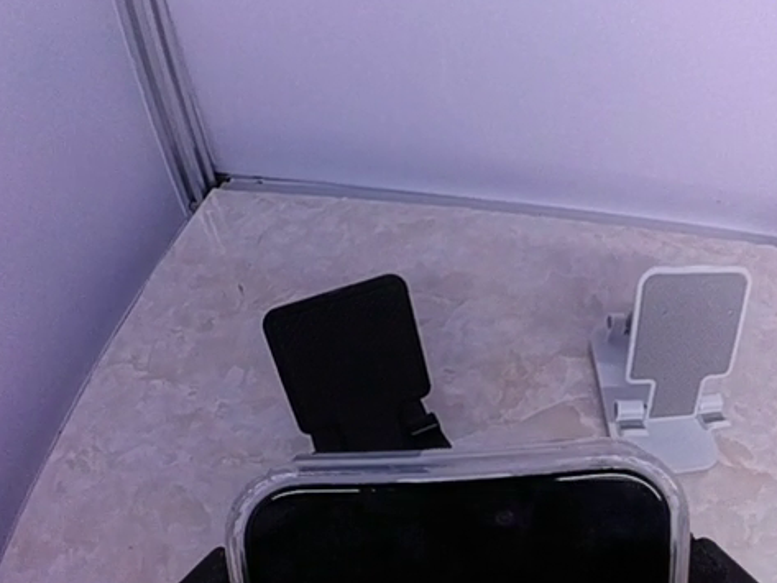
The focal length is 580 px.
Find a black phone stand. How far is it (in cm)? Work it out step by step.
Location: (349, 360)
Edge pixels: (286, 395), (425, 358)
Apparent span = sqrt((425 - 286)**2 + (395 - 358)**2) = 144 px
Physical span ~ 6.9 cm
Distance = focal length * physical span / apparent span = 580 * 6.9 / 144 = 27.8 cm
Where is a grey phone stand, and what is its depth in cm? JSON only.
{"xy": [675, 367], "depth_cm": 29.7}
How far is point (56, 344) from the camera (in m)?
0.374
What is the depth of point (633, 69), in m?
0.399
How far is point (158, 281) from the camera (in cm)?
43.1
